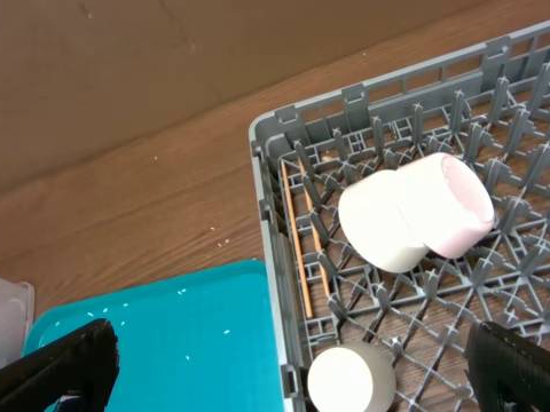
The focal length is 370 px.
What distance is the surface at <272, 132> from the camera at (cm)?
From the viewpoint of this photo, the surface at <272, 132> is 53.5 cm away.
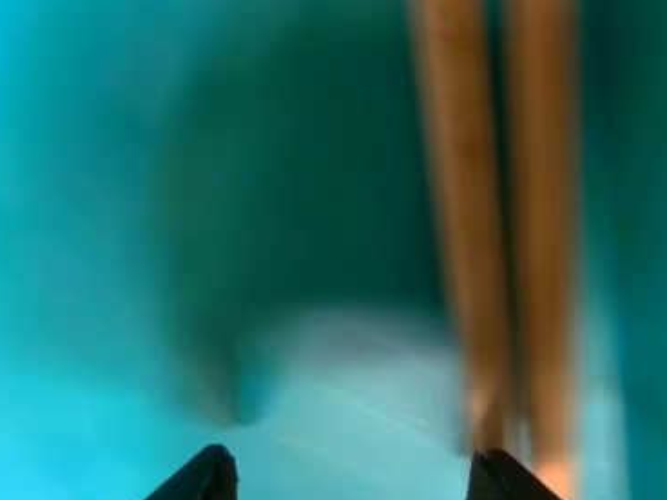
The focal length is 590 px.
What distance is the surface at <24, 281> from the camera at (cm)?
From the viewpoint of this photo, the surface at <24, 281> is 10.5 cm away.
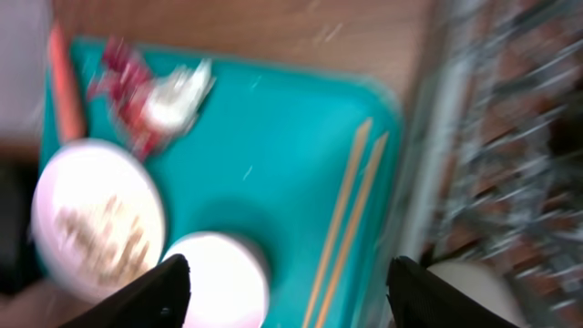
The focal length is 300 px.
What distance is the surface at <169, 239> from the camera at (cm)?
From the viewpoint of this photo, the surface at <169, 239> is 35.4 cm away.
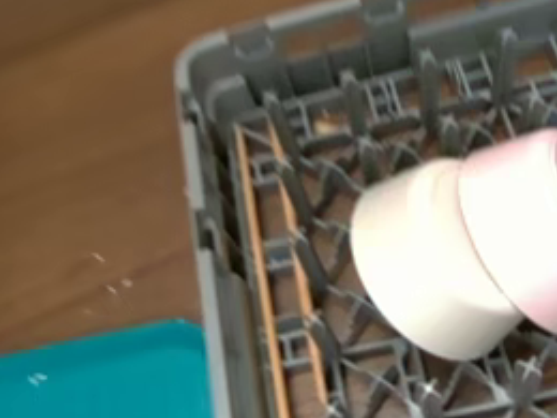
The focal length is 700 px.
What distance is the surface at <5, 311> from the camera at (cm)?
From the viewpoint of this photo, the surface at <5, 311> is 55.2 cm away.
